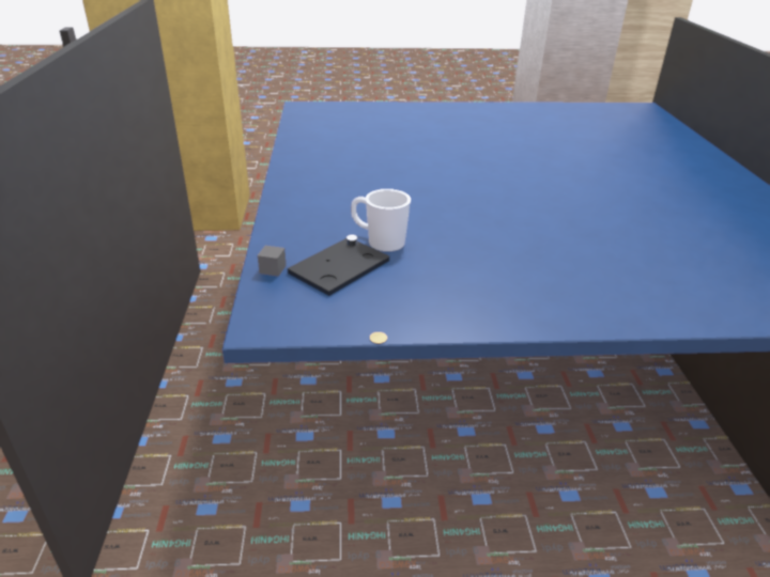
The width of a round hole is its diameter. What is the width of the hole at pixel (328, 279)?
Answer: ~2.8 cm.
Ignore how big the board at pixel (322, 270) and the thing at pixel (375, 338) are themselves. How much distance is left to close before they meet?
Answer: ~12.2 cm.
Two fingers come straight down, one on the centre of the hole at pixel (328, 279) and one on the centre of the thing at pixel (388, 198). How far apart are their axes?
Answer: ~17.9 cm.
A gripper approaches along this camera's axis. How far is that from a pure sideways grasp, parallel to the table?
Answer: ~34°.
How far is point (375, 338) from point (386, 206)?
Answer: ~33.1 cm.
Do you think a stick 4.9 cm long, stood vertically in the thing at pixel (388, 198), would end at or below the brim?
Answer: Yes.
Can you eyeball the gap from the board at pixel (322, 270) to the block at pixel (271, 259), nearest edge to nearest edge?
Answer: ~1.1 cm.
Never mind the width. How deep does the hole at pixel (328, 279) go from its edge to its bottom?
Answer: ~0.3 cm.
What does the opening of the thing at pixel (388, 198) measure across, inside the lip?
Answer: ~7.2 cm.
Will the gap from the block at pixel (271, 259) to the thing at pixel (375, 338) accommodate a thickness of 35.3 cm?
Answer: No.
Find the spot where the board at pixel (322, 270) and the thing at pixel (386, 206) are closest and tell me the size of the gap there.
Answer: ~1.4 cm.
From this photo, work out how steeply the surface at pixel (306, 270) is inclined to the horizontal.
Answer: ~1°.
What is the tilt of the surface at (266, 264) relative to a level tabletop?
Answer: ~90°.
